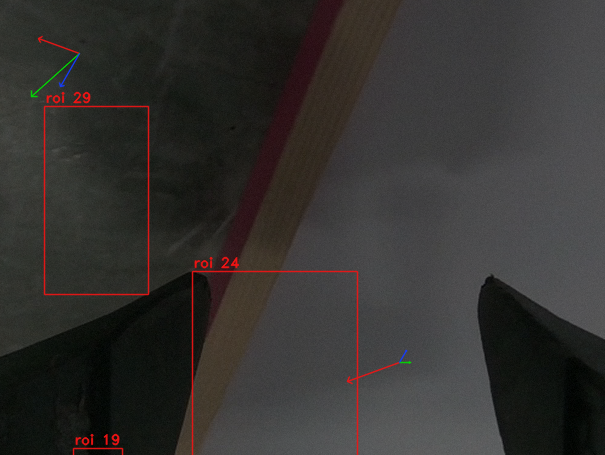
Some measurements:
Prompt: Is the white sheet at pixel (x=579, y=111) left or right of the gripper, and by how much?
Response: I'd say 3.4 in right.

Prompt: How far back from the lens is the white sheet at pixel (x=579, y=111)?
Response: 7.7 in from the camera.

